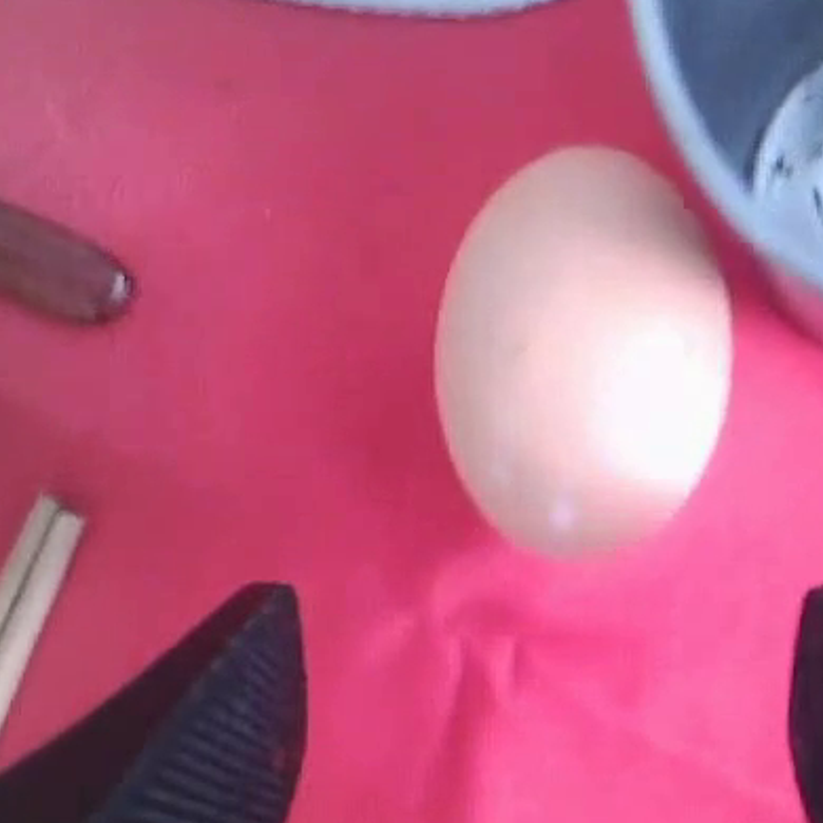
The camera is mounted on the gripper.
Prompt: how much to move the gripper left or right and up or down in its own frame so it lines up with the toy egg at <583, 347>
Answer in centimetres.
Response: right 0.6 and up 2.8

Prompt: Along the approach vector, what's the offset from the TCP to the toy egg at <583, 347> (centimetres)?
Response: 2.4

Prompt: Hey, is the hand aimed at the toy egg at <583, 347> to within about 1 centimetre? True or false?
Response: False

